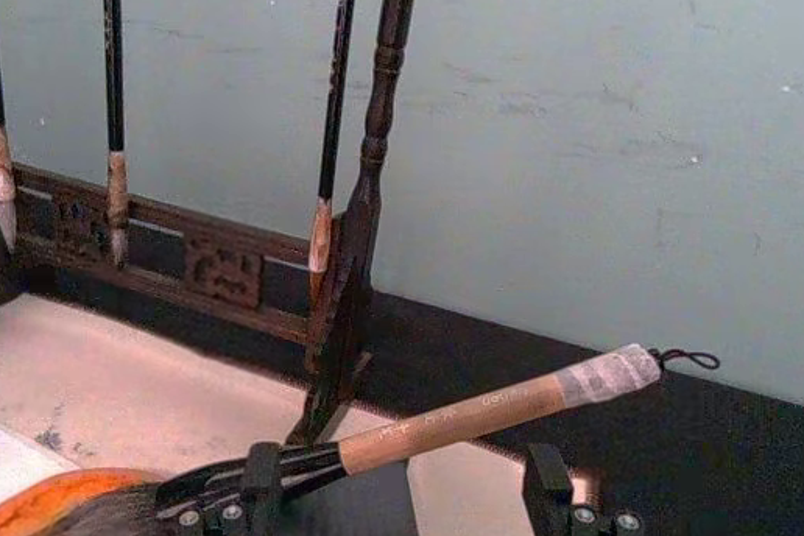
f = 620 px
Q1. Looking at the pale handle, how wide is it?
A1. 0.013 m.

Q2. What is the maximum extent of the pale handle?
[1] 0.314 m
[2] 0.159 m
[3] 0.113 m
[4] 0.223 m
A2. 3

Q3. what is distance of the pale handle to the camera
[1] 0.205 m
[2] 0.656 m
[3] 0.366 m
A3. 1

